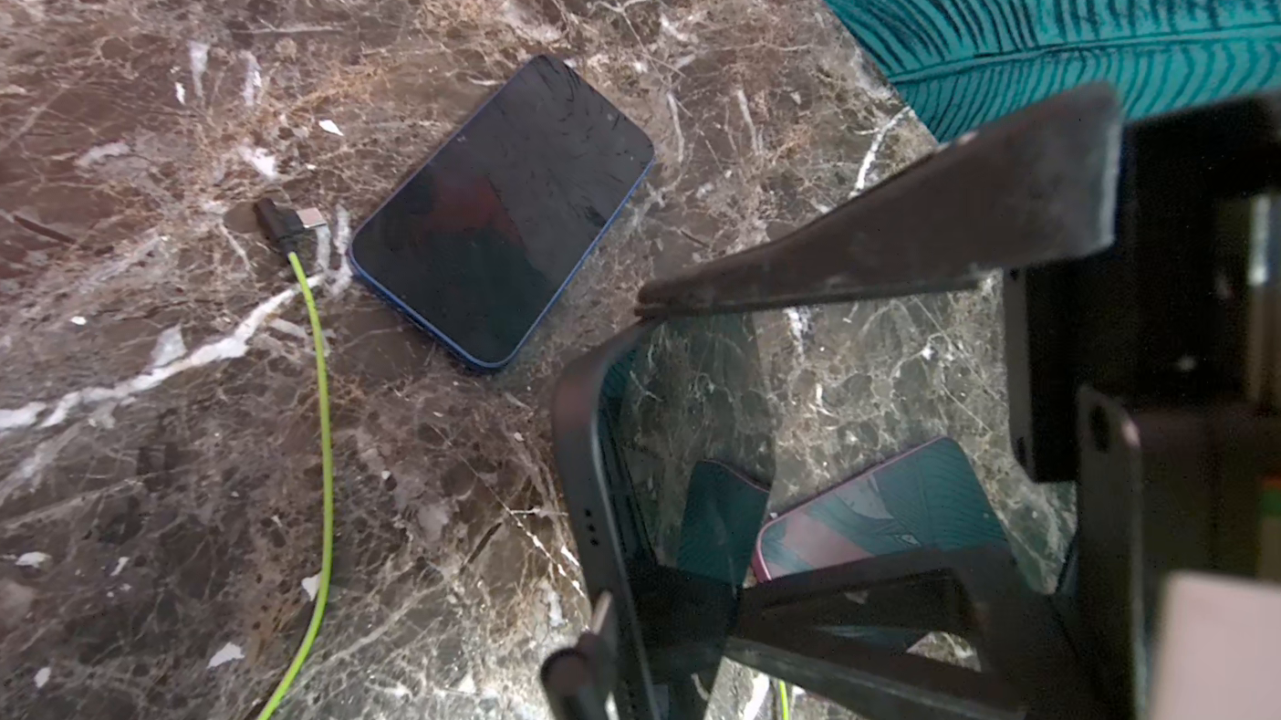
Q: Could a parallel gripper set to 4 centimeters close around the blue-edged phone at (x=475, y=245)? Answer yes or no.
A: no
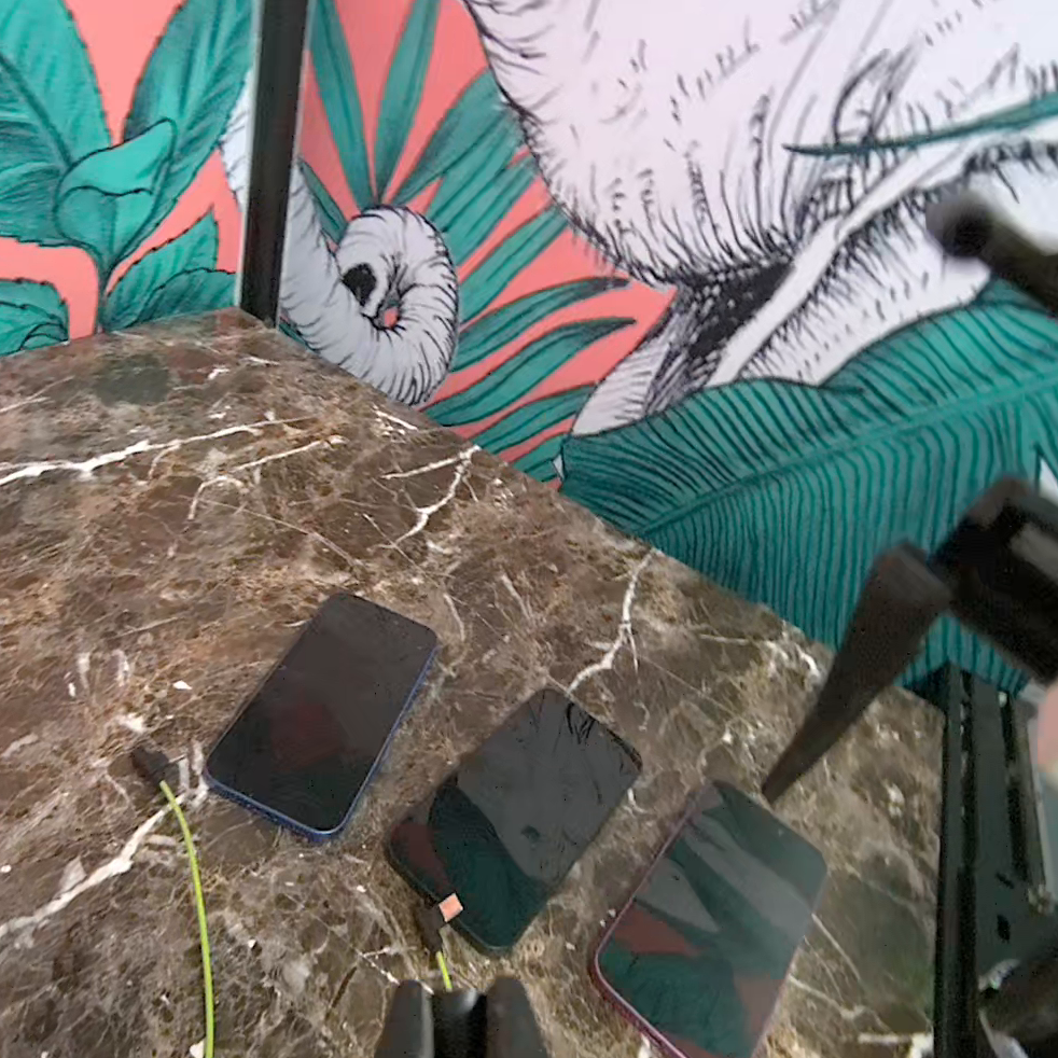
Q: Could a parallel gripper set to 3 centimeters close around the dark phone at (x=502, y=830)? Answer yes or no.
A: no
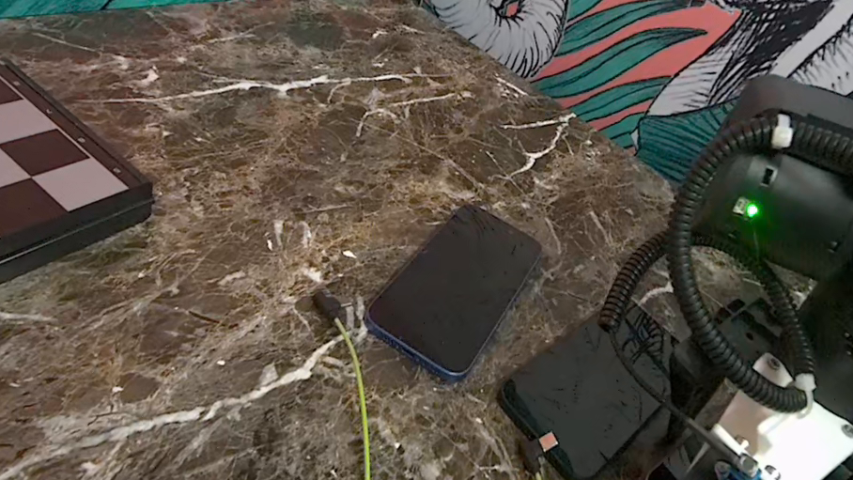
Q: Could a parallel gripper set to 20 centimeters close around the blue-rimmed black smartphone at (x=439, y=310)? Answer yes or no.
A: yes
